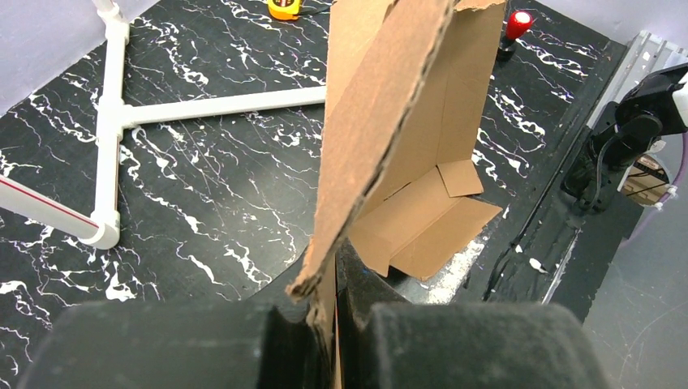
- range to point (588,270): 48.4 cm
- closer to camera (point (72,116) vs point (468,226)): point (468,226)
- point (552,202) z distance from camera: 52.4 cm
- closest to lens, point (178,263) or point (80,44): point (178,263)
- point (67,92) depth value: 56.0 cm
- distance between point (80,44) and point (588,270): 86.3 cm
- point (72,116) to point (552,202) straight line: 75.4 cm
